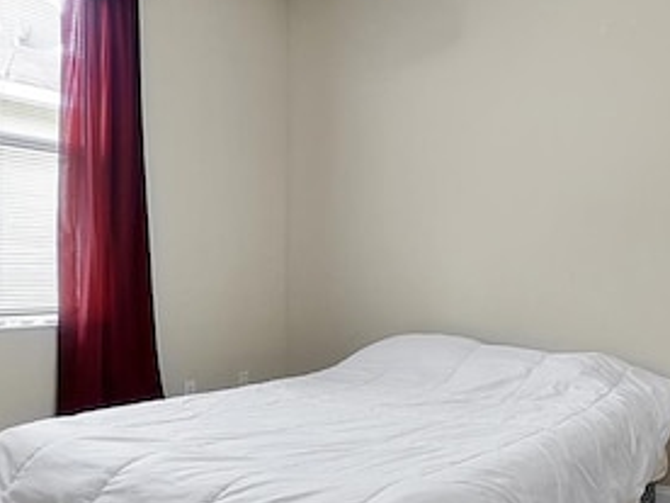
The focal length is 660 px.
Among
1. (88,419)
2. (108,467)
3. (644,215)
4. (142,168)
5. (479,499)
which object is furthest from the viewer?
(142,168)

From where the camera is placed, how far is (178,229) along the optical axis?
11.3 feet

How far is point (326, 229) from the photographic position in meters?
3.83

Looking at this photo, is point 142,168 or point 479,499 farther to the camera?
point 142,168

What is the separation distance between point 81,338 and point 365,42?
210cm

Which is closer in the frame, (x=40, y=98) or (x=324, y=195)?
(x=40, y=98)

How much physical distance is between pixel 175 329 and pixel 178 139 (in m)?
0.94

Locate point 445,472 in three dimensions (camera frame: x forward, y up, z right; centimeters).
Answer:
(135, -48, 24)

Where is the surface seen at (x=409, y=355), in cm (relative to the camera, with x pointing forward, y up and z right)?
(291, -47, 34)

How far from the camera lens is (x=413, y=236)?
346cm

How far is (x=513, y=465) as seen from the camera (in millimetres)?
1433

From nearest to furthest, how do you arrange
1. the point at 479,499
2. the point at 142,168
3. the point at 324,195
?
1. the point at 479,499
2. the point at 142,168
3. the point at 324,195

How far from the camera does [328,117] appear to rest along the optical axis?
387 cm

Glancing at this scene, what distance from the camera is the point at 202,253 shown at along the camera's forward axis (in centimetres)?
356

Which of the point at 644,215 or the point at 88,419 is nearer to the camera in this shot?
the point at 88,419

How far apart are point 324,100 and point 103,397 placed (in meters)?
1.98

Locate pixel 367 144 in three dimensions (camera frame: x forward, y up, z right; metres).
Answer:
(3.68, 0.56, 0.20)

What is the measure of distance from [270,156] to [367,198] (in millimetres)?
664

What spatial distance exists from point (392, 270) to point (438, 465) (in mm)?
2135

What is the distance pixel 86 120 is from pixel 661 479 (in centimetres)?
288

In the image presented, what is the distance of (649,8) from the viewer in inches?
109

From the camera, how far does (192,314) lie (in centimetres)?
350

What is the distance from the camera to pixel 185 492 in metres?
1.35
